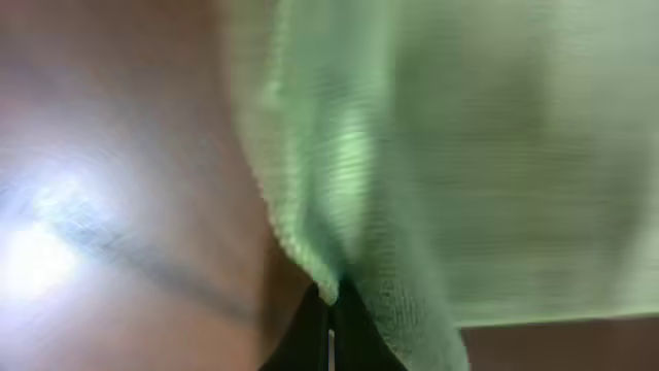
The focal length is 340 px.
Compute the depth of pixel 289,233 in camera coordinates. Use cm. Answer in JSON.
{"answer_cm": 10.6}

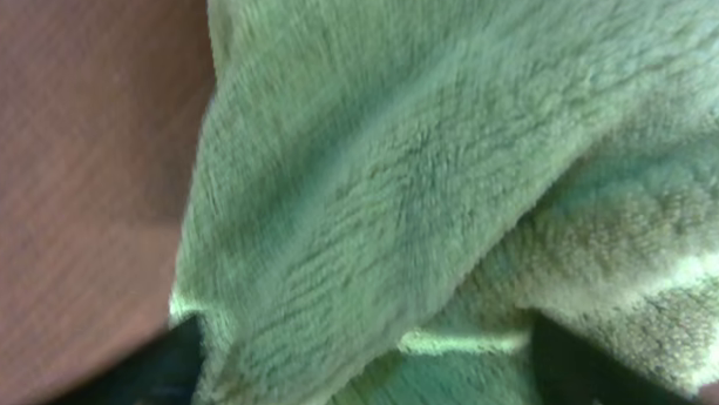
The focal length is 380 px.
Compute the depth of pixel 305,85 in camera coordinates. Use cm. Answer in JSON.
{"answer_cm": 9.9}

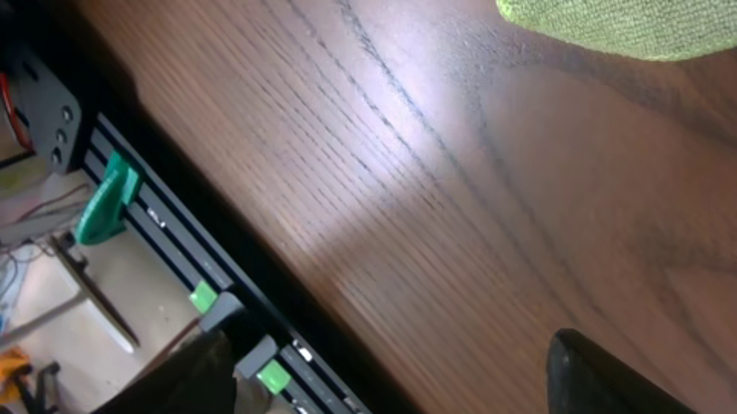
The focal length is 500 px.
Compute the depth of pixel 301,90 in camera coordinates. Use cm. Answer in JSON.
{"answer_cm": 23.1}

